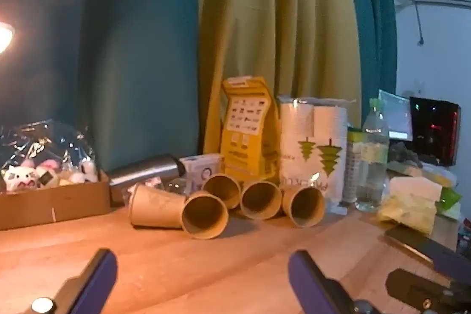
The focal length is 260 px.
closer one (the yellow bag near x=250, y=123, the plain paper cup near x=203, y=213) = the plain paper cup
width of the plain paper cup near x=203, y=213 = 2.8 inches
